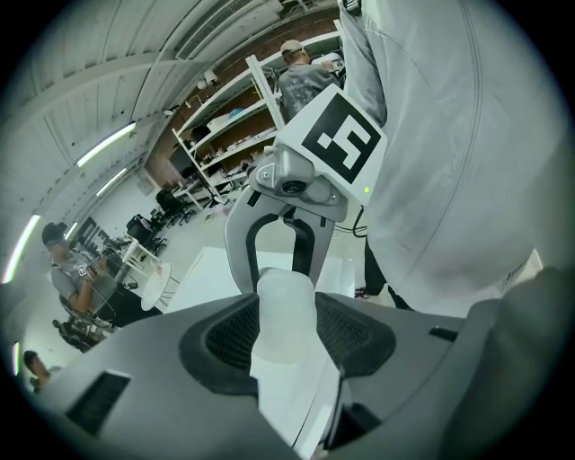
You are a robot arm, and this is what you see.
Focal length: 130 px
Operator: Where along the depth axis is the point at (x=317, y=219), counting from the camera? Measure in m. Just the number.
Robot: 0.15
Operator: Could you estimate how far the point at (x=213, y=275) is from the camera? Measure in m. Just the number.
Robot: 0.58
Operator: For this image, determine the depth of the point at (x=261, y=100). Measure in m. Just the number.
Robot: 1.38
Operator: I need to know if the point at (x=196, y=132) is closer than 0.98 m to the camera.
Robot: no
Operator: what is distance of the point at (x=176, y=235) to the camera
Measure in m. Just the number.
Robot: 3.48
Operator: In terms of distance to the camera, which is greater: the point at (x=237, y=145) or the point at (x=215, y=146)?
Robot: point at (x=215, y=146)
Operator: What is the true 3D distance from the point at (x=317, y=219) to the point at (x=196, y=132)? Measure in m. Just the number.
Robot: 3.31
